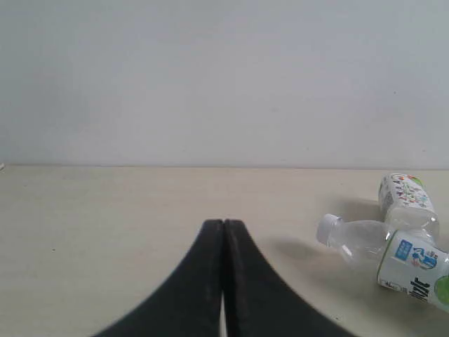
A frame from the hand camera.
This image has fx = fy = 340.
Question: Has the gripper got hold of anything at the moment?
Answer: No, nothing

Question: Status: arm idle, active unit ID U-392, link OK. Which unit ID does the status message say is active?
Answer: The active unit ID is U-392.

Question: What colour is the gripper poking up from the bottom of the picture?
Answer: Black

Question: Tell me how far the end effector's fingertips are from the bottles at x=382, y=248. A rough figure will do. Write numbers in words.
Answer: Thirty-three centimetres.

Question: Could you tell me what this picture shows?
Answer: A dark gripper reaches over a light tan tabletop with a couple of labelled plastic containers lying at the right edge, in front of a plain pale wall.

